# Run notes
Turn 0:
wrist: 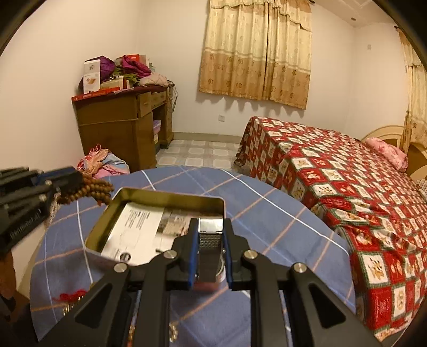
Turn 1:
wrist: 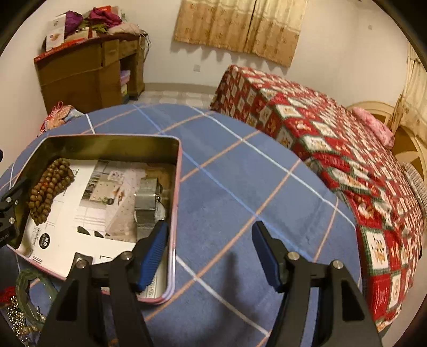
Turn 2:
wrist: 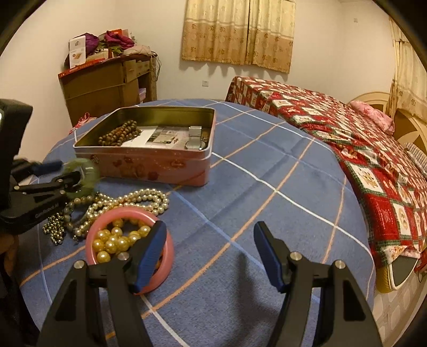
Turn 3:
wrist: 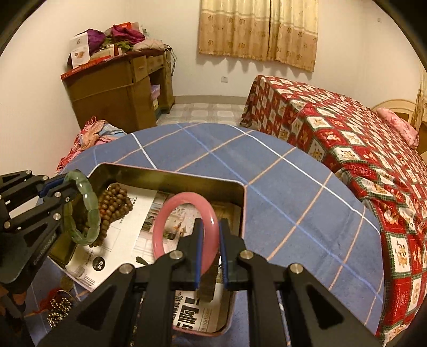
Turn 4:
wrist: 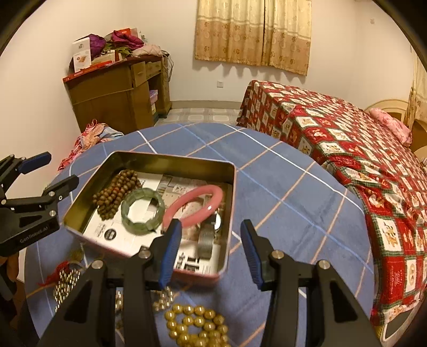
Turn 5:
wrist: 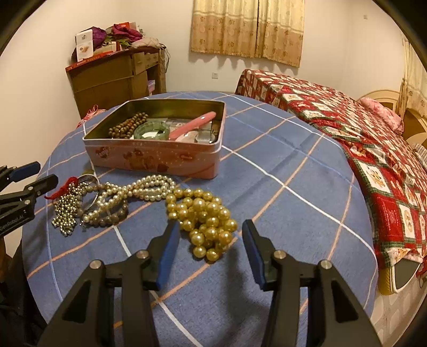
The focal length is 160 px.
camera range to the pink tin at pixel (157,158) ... 19 cm
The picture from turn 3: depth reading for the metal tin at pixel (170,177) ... 19 cm
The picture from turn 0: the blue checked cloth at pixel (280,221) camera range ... 30 cm
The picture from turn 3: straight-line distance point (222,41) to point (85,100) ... 159 cm
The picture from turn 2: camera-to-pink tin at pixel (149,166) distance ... 18 cm
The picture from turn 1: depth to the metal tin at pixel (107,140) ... 16 cm
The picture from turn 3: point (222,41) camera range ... 139 cm
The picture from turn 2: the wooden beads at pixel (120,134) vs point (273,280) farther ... The wooden beads at pixel (120,134)
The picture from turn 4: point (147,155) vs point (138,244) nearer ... Point (138,244)
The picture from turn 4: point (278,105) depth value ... 69 cm
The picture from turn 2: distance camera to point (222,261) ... 13 cm
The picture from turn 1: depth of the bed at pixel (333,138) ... 37 cm
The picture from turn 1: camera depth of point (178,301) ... 11 cm
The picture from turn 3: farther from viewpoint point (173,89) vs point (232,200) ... Point (173,89)
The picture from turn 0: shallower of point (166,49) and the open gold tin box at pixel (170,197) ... The open gold tin box at pixel (170,197)
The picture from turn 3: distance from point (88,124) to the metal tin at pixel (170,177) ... 112 cm
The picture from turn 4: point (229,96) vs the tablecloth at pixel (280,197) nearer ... The tablecloth at pixel (280,197)
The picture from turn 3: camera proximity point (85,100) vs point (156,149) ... Point (156,149)
